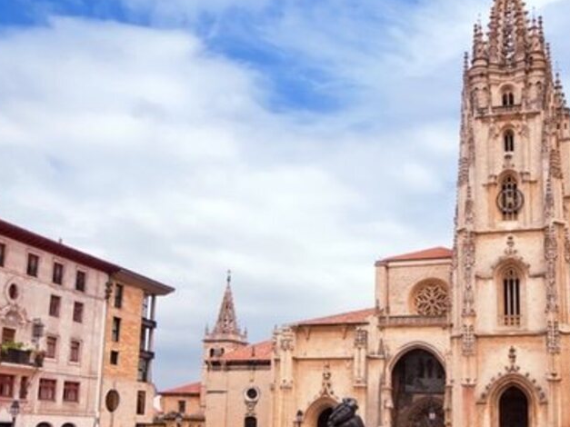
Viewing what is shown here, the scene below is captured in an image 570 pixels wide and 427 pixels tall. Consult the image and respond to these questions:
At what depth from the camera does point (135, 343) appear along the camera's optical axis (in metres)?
52.6

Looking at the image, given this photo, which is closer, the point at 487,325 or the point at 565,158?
the point at 487,325

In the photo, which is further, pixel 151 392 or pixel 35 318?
pixel 151 392

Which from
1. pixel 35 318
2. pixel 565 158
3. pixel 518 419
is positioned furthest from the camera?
pixel 565 158

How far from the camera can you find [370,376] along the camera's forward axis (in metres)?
54.2

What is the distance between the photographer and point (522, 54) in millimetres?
59141

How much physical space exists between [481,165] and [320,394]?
63.9ft

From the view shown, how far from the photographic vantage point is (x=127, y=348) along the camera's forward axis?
51862 mm

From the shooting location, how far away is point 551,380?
4808 cm

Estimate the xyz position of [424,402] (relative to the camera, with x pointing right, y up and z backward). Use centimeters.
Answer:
(963, -1312, -5523)

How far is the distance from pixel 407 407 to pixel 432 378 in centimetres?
265

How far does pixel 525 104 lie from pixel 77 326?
32767 mm

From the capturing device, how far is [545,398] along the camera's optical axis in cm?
4844

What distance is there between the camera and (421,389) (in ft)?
182

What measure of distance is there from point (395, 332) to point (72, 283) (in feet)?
69.6

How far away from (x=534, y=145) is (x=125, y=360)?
30.4m

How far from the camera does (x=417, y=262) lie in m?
60.5

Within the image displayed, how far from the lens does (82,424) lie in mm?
46914

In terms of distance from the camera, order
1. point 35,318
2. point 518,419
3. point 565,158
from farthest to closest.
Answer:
1. point 565,158
2. point 518,419
3. point 35,318

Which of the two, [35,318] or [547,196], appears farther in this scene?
[547,196]

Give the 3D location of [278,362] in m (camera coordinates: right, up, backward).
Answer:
(-0.40, -10.52, -57.23)

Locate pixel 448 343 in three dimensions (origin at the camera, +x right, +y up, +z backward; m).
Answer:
(10.98, -8.78, -53.43)

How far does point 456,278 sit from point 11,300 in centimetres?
2717
